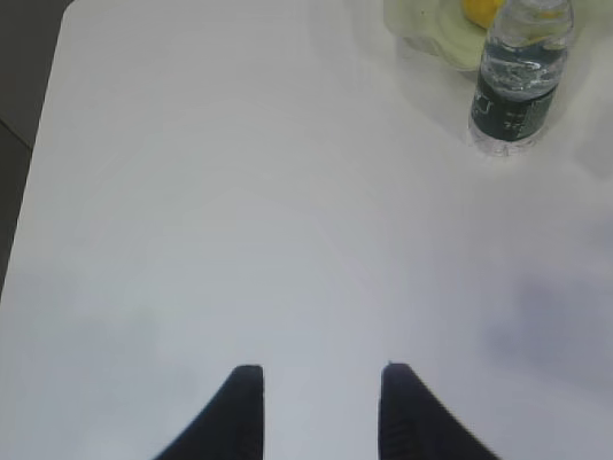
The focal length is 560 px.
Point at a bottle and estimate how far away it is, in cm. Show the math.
Location: (530, 33)
Edge pixels: (481, 66), (558, 83)
Apparent size = √((558 − 481)² + (83 − 66)²) = 79 px
Physical size ≈ 5.6 cm
Distance = focal length × physical size ÷ apparent size = 560 × 5.6 ÷ 79 = 39.7 cm
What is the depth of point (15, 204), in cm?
120.6
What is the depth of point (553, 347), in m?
0.42
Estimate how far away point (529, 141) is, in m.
0.48
